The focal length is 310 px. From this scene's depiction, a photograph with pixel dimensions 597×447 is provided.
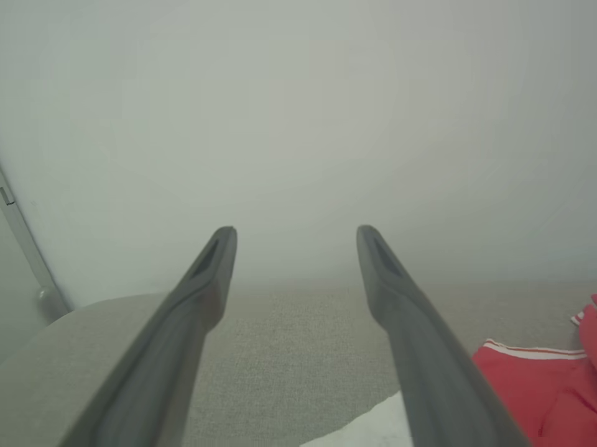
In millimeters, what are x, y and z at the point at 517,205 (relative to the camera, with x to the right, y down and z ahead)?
(353, -28, 473)

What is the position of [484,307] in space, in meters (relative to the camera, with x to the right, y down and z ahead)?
(0.194, 0.088, 0.309)

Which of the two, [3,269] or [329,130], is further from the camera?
[3,269]

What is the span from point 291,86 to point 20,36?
0.450 meters

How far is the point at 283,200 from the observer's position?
52.1 centimetres

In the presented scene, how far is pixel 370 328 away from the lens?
0.984 feet

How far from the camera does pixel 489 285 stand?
34.9cm

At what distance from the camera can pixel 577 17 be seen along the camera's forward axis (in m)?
0.365

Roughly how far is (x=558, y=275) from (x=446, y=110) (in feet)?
1.183

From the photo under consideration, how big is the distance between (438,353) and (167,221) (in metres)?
0.575

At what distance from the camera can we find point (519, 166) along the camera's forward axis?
44.9 centimetres

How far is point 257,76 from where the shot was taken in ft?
1.473

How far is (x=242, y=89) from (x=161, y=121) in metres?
0.147

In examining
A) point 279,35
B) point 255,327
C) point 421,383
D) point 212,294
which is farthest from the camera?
point 279,35

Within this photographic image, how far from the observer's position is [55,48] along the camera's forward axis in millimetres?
466

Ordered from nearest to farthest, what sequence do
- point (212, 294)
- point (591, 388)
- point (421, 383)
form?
1. point (421, 383)
2. point (212, 294)
3. point (591, 388)

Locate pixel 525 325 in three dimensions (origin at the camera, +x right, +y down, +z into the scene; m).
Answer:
(0.214, 0.096, 0.276)

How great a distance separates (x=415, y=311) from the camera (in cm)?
7.0

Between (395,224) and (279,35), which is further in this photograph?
(395,224)

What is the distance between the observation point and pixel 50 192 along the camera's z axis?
0.574 m

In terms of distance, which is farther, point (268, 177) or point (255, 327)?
point (268, 177)

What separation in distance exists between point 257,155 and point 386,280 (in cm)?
44.4

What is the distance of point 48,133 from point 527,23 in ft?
2.533
